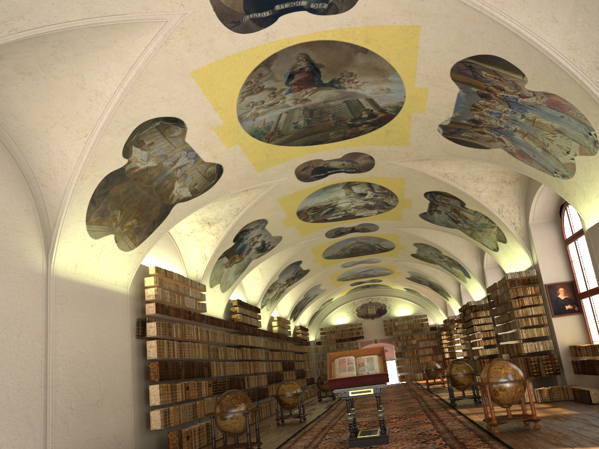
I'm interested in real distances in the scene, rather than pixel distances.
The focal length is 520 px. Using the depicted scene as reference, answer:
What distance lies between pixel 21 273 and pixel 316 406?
17.7m

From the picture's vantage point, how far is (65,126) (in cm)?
945

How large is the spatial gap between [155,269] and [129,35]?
22.5 feet

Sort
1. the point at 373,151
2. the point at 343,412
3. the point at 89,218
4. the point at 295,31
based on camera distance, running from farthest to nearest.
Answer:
the point at 343,412 > the point at 373,151 > the point at 89,218 > the point at 295,31

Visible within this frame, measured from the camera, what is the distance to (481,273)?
78.4ft

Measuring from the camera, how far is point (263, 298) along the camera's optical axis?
84.6 feet

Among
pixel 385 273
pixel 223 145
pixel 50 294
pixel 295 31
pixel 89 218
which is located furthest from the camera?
pixel 385 273

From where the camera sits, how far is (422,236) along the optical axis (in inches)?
916

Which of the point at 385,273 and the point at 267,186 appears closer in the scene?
the point at 267,186

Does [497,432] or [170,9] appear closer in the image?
[170,9]

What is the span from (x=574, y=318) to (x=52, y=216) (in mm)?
14187

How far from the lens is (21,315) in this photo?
9.25 metres

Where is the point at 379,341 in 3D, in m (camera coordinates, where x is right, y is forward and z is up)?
(6.31, 40.98, -8.45)

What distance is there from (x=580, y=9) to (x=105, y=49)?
7562 mm

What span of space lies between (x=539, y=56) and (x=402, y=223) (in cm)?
1339

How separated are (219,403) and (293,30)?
785 cm

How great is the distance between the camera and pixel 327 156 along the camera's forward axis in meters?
14.9

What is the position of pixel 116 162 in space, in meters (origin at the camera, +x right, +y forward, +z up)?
(-3.73, 10.54, 1.46)

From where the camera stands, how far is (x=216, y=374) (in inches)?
671

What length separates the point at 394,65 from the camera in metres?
10.4

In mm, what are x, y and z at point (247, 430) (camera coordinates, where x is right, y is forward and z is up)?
(-1119, 11089, -4187)

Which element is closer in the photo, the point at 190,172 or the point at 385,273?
the point at 190,172

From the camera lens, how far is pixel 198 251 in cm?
1740
